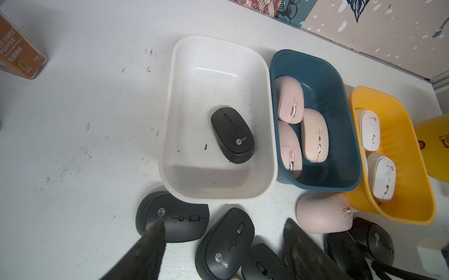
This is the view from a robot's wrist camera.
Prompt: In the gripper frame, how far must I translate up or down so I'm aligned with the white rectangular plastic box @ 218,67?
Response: Move 6.1 centimeters up.

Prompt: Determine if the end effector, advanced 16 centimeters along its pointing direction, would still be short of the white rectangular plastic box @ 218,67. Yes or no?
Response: Yes

